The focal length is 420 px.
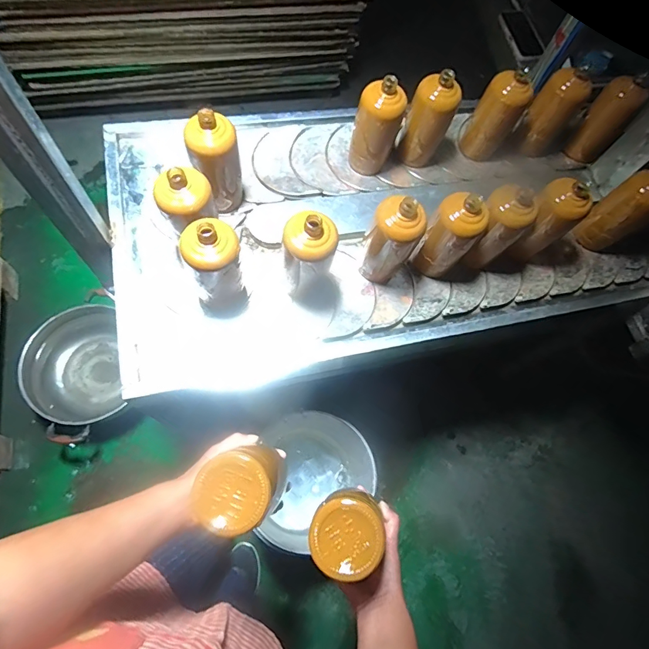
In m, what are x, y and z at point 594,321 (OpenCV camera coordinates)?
(0.736, -0.009, 1.141)

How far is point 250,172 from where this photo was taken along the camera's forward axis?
807 millimetres

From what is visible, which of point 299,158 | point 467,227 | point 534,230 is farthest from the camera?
point 299,158

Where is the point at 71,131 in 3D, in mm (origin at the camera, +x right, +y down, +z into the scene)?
(-907, -693, 1498)

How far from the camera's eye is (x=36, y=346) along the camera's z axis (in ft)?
3.68

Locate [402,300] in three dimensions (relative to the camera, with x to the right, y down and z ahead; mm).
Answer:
(141, -44, 756)

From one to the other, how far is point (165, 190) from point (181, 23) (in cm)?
113.2

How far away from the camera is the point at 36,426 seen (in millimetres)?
1219

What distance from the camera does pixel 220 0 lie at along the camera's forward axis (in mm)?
1337

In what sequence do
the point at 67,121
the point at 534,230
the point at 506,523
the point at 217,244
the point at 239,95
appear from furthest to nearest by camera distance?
the point at 239,95, the point at 67,121, the point at 506,523, the point at 534,230, the point at 217,244

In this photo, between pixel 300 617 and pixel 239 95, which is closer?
pixel 300 617

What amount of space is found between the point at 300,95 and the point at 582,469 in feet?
5.75

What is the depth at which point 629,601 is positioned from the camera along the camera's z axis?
123.3cm

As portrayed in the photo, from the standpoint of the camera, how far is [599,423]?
1.40 meters

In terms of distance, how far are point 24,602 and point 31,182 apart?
0.49 m

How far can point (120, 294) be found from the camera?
0.69m

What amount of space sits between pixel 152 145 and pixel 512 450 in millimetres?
1323

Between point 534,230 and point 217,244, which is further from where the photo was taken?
point 534,230

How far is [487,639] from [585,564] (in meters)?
0.45

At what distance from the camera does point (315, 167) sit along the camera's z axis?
842mm

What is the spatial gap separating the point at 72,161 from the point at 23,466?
3.459 feet

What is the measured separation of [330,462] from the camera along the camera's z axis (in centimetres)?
118.0

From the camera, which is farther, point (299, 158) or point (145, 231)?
point (299, 158)
